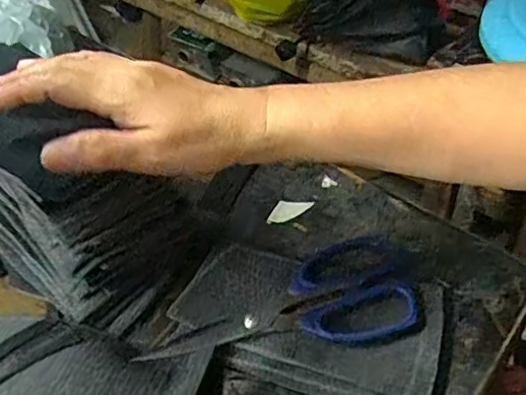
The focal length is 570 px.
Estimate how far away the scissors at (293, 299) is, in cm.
39.4
